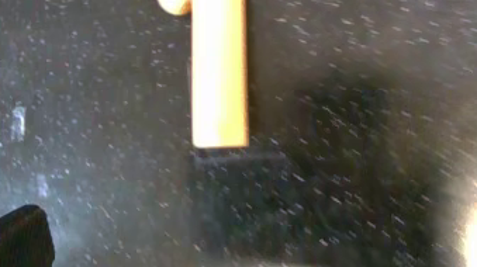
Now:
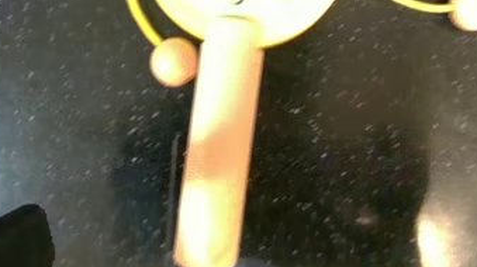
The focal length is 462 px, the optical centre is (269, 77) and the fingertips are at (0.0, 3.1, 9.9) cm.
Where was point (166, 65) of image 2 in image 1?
out of view
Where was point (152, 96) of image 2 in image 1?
[166, 31]
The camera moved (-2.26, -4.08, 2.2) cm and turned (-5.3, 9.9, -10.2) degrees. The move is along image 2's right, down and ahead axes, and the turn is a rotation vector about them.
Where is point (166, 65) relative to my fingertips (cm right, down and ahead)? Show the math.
In image 1: out of view, so can't triangulate
Depth ≈ 10.9 cm
Right of the camera = (x - centre x) · depth / focal length = (166 - 269) · 10.9 / 462 = -2.4 cm
Down from the camera = (y - centre y) · depth / focal length = (65 - 77) · 10.9 / 462 = -0.3 cm
Offset = (right, down, depth) - fingertips = (-2.4, -0.3, 10.9) - (0.0, 3.1, 9.9) = (-2.4, -3.4, 1.0) cm
Would the fingertips close on that exact spot? no
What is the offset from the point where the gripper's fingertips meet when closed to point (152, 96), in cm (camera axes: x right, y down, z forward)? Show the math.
In image 1: (166, 31)
Lens distortion: small
Corrected for the turn = (166, 31) rotated by (5.3, -9.9, 10.2) degrees = (91, -43)
Shift in y = -43 - 96 = -139 px
Pixels from centre = -43 - 77 = -120 px
Depth = (focal length · move down - pixels from centre · move ahead) / shift = (462 · (-4.08) - (-120) · 2.2) / (-139) = (-1884.96 - (-264)) / (-139) = -1620.96 / (-139) = 11.7 cm
Right of the camera = (x - centre x) · depth / focal length = (152 - 269) · 11.7 / 462 = -3.0 cm
Down from the camera = (y - centre y) · depth / focal length = (96 - 77) · 11.7 / 462 = 0.5 cm
Offset = (right, down, depth) - fingertips = (-3.0, 0.5, 11.7) - (0.0, 3.1, 9.9) = (-3.0, -2.6, 1.8) cm
Would the fingertips close on that exact spot? no
